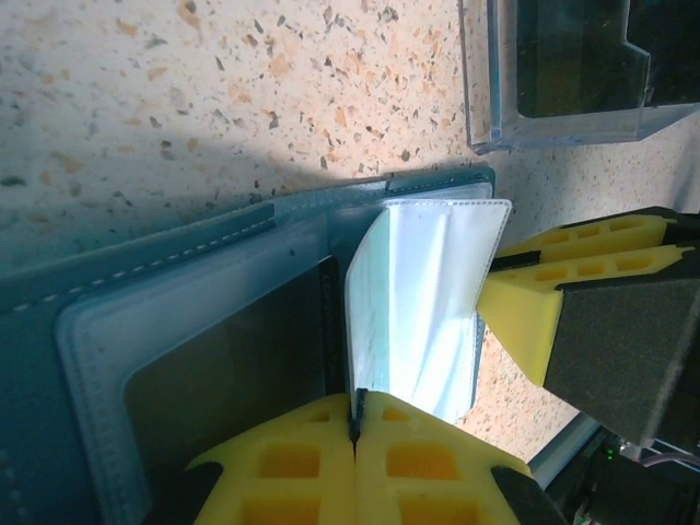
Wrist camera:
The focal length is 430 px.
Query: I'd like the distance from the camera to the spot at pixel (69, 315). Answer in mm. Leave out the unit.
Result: 62
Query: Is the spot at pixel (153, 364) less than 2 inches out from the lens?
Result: no
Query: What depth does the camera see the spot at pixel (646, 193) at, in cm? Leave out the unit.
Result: 31.9
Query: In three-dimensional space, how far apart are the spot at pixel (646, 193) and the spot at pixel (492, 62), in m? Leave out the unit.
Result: 0.250
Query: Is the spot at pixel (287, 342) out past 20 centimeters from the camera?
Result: no
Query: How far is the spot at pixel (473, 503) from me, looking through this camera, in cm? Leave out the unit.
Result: 5.6
